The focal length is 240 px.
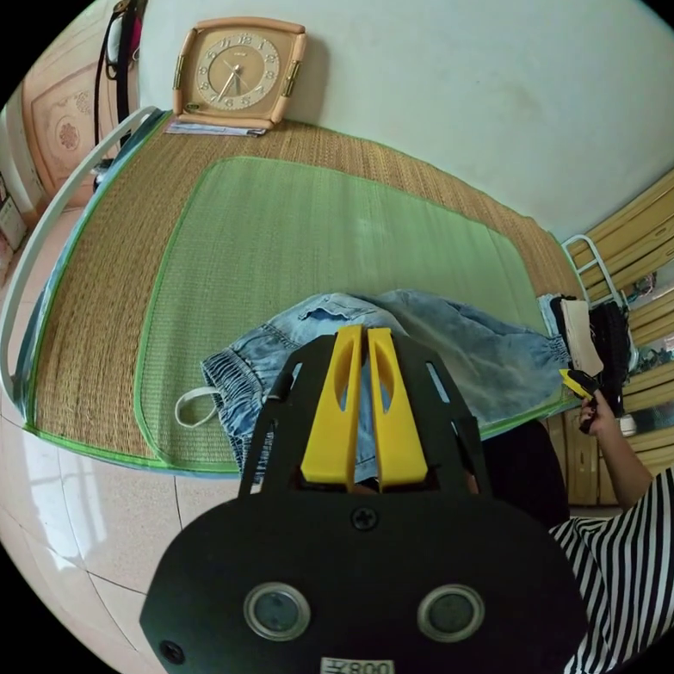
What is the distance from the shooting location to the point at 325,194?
599mm

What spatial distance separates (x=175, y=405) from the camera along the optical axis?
0.355 meters

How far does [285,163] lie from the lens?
60.3cm

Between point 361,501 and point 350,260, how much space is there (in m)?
0.544

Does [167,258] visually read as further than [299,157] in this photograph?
No

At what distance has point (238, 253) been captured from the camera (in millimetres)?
477

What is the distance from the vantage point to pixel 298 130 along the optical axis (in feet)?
2.236

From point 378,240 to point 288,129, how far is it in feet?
1.886

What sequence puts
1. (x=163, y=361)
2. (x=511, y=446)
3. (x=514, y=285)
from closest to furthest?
(x=163, y=361) < (x=511, y=446) < (x=514, y=285)

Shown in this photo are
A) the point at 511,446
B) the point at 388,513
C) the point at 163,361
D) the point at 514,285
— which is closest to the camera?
the point at 388,513

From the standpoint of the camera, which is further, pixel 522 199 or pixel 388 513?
pixel 522 199

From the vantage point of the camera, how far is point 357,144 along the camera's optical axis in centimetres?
74.5

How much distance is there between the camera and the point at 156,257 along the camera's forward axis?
0.425 meters

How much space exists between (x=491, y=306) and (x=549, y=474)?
55.4 cm

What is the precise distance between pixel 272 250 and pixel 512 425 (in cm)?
77.9

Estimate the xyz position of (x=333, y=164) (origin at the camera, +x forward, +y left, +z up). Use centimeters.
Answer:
(65.9, 2.5, 54.8)

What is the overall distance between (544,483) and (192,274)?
1.012 meters

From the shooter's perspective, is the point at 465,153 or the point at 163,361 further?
the point at 465,153

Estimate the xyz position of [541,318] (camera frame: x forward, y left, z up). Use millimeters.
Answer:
(748, -819, 76)

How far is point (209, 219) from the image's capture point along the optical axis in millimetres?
482

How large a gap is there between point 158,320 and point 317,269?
1.112 ft

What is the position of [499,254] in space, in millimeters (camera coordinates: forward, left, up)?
(784, -638, 334)

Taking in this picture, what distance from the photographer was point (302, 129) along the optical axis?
2.261 ft
